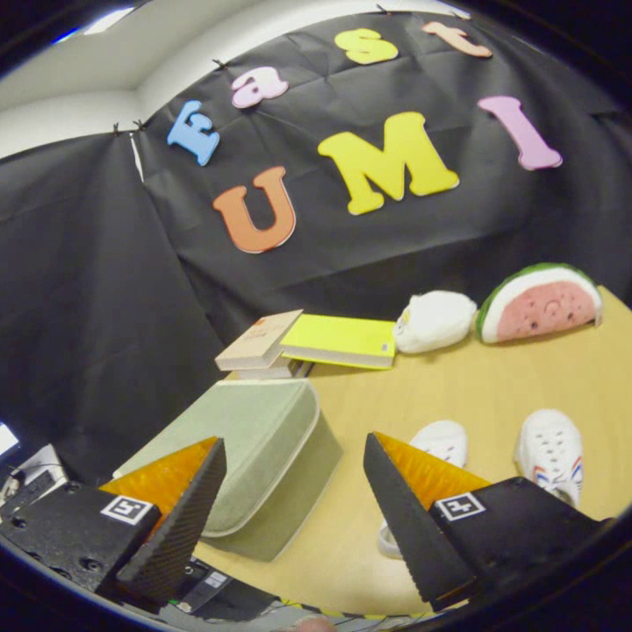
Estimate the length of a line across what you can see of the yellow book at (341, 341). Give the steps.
Real span ~ 24.8 cm
Edge pixels: (284, 336), (394, 346)
Span in pixels = sqrt((394 - 284)**2 + (346 - 336)**2) = 110 px
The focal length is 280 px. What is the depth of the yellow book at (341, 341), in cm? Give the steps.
Distance from the camera = focal length * real span / span in pixels = 280 * 24.8 / 110 = 63.1 cm
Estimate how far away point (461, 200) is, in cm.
63.1
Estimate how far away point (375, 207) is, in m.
0.76
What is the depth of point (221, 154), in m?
0.86
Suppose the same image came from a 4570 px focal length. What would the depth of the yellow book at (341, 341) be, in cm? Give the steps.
Distance from the camera = focal length * real span / span in pixels = 4570 * 24.8 / 110 = 1030.3 cm
